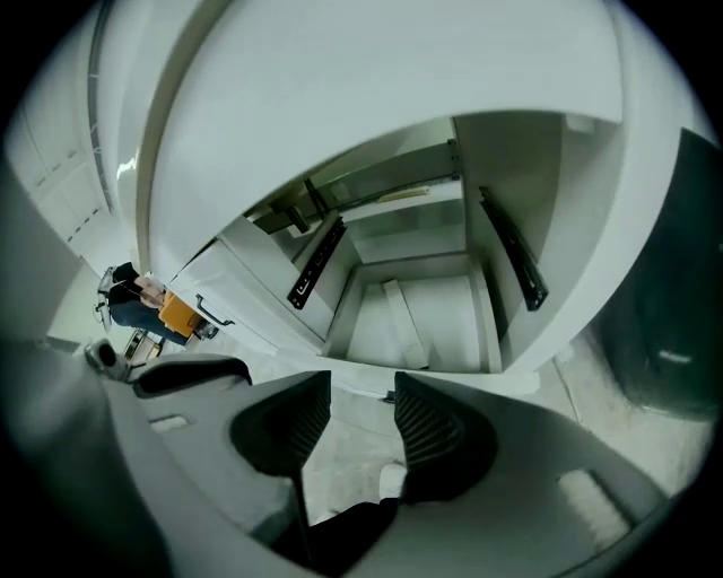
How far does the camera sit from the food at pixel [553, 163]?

This photo doesn't show any food.

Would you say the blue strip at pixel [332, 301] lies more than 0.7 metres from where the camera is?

No blue strip in view, so I can't say.

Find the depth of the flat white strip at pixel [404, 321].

0.307 metres, roughly.

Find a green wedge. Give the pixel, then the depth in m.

I can't tell, because I don't see any green wedge.

